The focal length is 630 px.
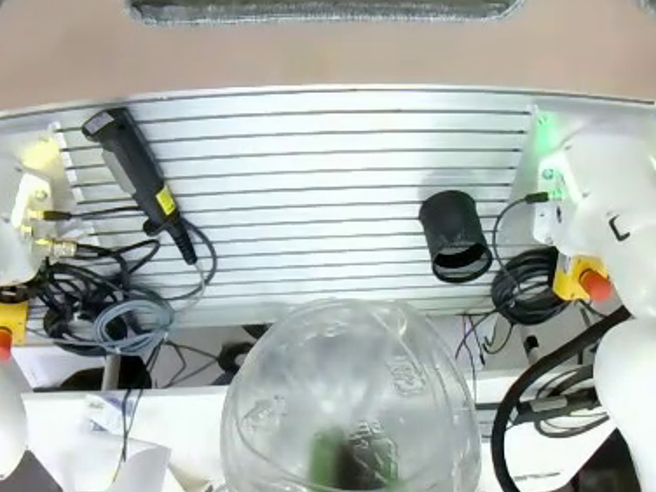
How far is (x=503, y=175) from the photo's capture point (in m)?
0.83

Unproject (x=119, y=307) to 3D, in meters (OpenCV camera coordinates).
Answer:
(-0.314, 0.089, 0.916)

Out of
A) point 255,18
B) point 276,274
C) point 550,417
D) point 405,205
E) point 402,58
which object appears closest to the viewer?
point 255,18

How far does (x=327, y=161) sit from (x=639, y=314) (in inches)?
16.57

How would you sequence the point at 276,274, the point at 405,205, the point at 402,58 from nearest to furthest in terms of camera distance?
the point at 402,58 → the point at 405,205 → the point at 276,274

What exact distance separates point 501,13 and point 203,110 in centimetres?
40.5

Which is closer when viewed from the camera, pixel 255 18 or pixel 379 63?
pixel 255 18

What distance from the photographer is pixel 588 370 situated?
100.1 centimetres

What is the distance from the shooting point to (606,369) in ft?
1.89

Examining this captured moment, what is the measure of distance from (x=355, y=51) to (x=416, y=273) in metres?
0.50

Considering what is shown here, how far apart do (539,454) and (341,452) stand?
4.281 feet

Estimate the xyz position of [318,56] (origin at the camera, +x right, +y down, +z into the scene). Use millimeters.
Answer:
(-8, -163, 529)

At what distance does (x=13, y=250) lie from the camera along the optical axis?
71.5 centimetres

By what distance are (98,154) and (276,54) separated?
326 millimetres

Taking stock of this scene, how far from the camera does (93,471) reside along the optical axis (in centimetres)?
113.6

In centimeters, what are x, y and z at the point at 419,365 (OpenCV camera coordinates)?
(1.8, 2.3, 12.0)

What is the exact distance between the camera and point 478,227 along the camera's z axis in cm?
82.9

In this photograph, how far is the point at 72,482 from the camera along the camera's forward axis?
3.837 ft

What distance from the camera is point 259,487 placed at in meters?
0.10

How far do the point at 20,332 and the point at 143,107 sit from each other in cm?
44.5

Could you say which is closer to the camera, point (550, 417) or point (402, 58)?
point (402, 58)

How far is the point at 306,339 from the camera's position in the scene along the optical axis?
124mm

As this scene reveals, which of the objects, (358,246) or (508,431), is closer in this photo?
(358,246)
